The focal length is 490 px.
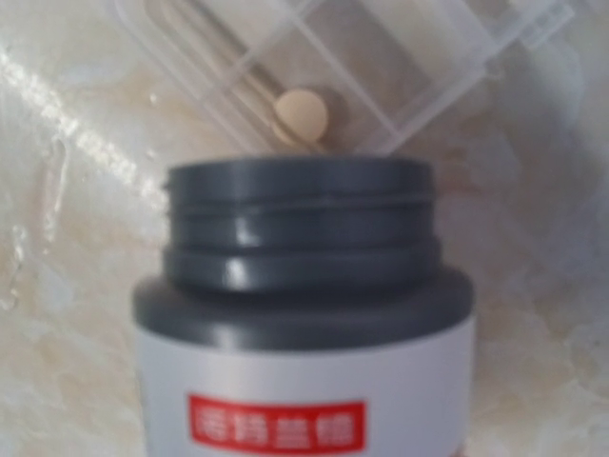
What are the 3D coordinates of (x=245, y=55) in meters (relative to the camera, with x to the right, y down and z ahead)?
(-0.012, -0.039, 0.105)

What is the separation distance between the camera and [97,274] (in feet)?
0.43

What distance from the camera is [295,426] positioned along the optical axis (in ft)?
0.16

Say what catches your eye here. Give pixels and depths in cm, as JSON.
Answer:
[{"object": "white pill bottle", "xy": [303, 325], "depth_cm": 5.0}]

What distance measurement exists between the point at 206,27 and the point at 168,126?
2.5 cm

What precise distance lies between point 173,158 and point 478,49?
0.248ft

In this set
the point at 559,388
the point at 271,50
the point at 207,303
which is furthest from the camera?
the point at 559,388

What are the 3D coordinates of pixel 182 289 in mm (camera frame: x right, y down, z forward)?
(-15, 8, 62)

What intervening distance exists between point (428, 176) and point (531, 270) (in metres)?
0.07

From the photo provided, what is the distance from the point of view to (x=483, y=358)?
0.13 meters

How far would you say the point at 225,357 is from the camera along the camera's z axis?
0.166ft

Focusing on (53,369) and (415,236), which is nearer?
(415,236)

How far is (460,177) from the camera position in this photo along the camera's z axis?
113mm

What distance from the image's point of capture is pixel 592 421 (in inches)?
5.51

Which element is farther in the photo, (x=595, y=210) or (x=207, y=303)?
(x=595, y=210)

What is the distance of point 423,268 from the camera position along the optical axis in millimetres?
64

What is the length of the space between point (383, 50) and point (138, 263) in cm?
8.3

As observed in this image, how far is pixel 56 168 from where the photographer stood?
0.12 m
